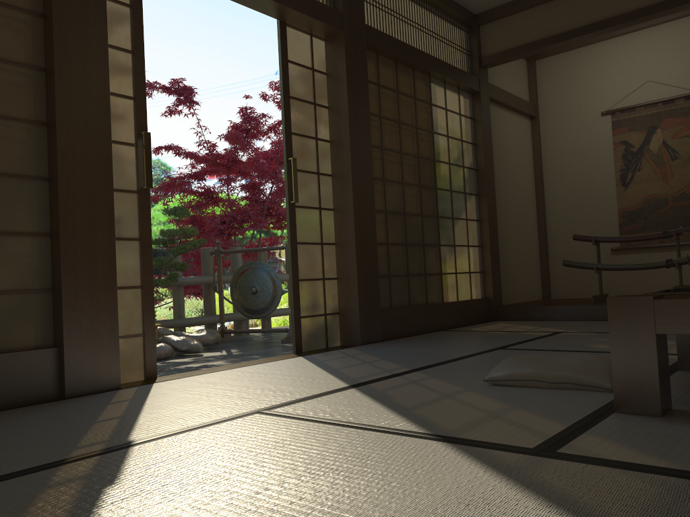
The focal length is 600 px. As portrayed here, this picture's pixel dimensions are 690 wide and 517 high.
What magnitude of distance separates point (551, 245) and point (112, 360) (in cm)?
534

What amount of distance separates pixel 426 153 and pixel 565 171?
2351 mm

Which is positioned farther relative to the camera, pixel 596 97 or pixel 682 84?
pixel 596 97

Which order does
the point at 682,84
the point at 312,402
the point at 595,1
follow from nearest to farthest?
the point at 312,402, the point at 595,1, the point at 682,84

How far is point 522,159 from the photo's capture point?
6.64 m

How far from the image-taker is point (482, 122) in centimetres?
580

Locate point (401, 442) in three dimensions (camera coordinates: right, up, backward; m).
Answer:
(0.15, -0.49, -1.60)

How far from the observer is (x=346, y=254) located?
4238 millimetres

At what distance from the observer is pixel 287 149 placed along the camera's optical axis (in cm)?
400

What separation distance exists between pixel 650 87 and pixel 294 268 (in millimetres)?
4482

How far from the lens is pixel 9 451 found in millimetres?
1729

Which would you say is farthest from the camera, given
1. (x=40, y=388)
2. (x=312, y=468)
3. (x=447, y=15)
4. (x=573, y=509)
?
(x=447, y=15)

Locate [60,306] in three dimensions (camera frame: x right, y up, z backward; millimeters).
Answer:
(-1244, -211, -2618)

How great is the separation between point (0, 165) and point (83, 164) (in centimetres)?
33

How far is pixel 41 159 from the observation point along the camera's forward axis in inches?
105

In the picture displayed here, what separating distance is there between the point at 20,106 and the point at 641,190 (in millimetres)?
5727

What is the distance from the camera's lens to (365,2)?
462 cm

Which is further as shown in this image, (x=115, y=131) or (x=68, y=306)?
(x=115, y=131)

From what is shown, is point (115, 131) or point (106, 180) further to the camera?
point (115, 131)

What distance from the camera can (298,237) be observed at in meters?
4.05

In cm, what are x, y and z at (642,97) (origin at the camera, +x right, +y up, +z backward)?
(308, 167, -619)

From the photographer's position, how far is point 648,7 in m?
4.86

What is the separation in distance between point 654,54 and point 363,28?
349 cm
